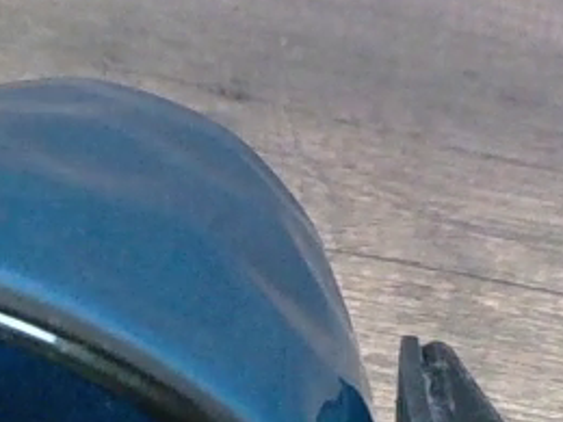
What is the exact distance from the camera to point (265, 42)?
0.914 feet

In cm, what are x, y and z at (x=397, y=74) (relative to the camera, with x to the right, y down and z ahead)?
(3.9, -4.6, 27.8)

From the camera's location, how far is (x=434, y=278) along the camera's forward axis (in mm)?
267

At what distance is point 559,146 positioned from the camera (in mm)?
276

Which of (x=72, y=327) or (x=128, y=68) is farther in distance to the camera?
(x=128, y=68)

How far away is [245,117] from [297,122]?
0.055 feet

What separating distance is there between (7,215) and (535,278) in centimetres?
22.0

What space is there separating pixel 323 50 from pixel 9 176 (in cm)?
20.5

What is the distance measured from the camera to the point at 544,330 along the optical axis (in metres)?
0.27

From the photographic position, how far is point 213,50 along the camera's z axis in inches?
10.92

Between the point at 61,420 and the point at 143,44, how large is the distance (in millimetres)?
166

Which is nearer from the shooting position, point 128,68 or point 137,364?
point 137,364

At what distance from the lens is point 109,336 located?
6.6cm

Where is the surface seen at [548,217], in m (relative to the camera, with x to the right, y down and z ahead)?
(0.087, 0.002, 0.272)

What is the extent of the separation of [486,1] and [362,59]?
0.163 feet

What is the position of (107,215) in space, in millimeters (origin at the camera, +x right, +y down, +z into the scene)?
(-17, 0, 85)

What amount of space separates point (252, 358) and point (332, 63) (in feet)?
0.69

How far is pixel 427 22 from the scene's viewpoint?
11.10 inches

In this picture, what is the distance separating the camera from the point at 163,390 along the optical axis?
6.7cm

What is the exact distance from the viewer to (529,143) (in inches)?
10.86
